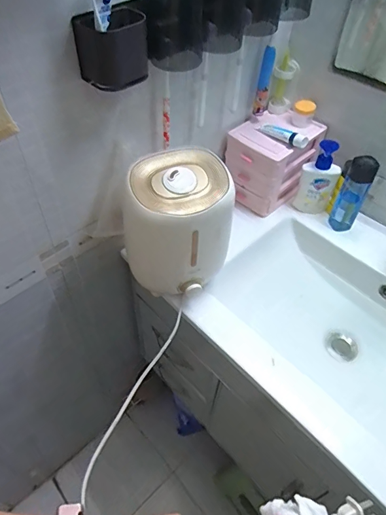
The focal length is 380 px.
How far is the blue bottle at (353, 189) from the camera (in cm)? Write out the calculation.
Opposite edges: (368, 155), (336, 231)
Physical size ~ 16.4 cm
Size in the image = sqrt((368 - 336)**2 + (231 - 155)**2) = 82 px
Distance = focal length * physical size / size in the image = 380 * 16.4 / 82 = 76.0 cm
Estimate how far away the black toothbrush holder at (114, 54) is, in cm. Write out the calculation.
Opposite edges: (117, 7), (117, 92)
Physical size ~ 10.6 cm
Size in the image = 92 - 7 = 85 px
Distance = focal length * physical size / size in the image = 380 * 10.6 / 85 = 47.4 cm
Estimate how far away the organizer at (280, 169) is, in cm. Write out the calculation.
Opposite edges: (288, 112), (239, 204)
Physical size ~ 22.7 cm
Size in the image = sqrt((288 - 239)**2 + (204 - 112)**2) = 104 px
Distance = focal length * physical size / size in the image = 380 * 22.7 / 104 = 82.9 cm
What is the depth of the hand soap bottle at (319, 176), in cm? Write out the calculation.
Opposite edges: (334, 140), (303, 213)
Physical size ~ 16.3 cm
Size in the image = sqrt((334 - 303)**2 + (213 - 140)**2) = 79 px
Distance = focal length * physical size / size in the image = 380 * 16.3 / 79 = 78.4 cm
